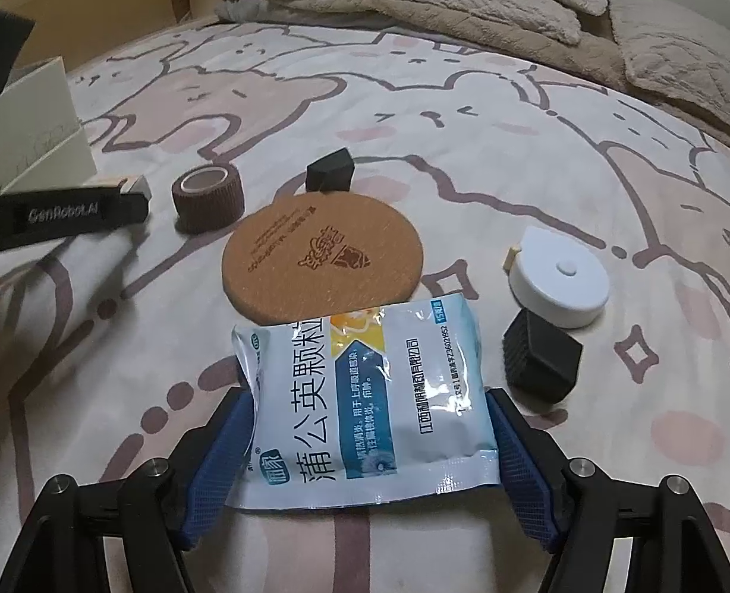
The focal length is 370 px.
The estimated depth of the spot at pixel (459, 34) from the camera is 0.56 metres.
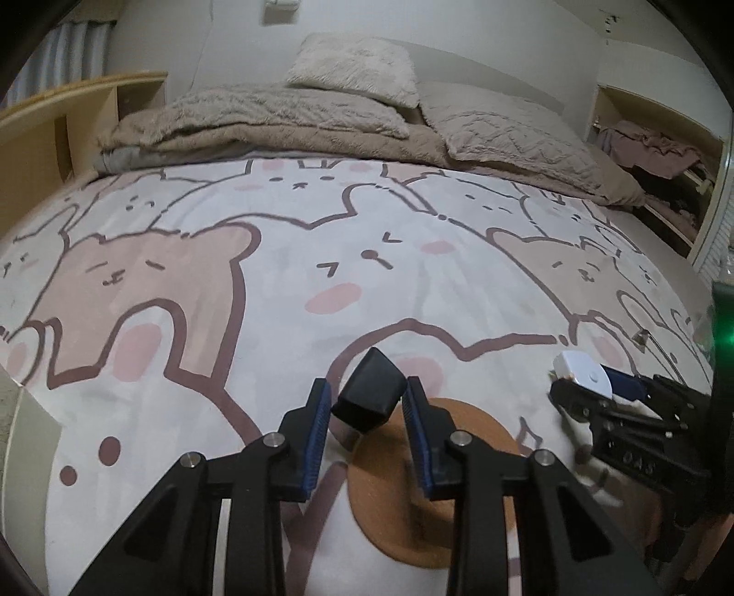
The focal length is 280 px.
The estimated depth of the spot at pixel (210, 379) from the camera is 0.16 metres.
